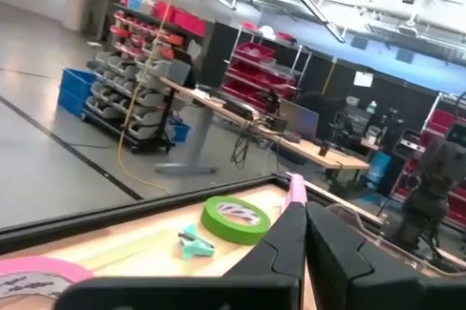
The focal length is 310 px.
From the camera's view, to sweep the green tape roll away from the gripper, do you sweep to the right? no
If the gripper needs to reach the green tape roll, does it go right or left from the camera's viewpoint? left
